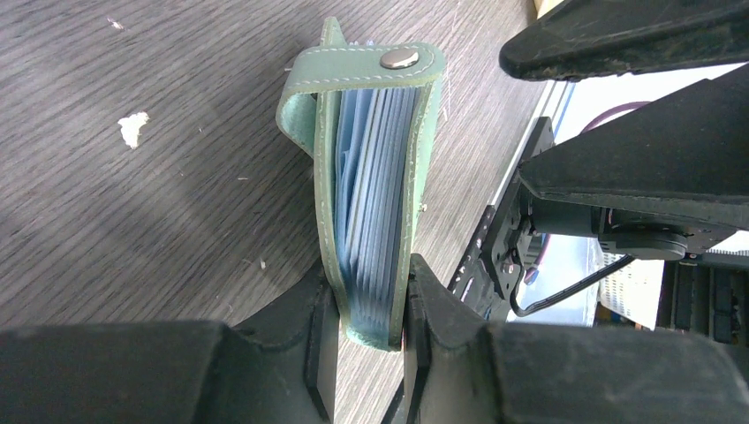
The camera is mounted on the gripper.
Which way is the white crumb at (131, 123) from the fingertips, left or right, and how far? 2.6 inches left.
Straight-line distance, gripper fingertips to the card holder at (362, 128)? 2.3 inches.
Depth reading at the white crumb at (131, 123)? 4.2 inches.
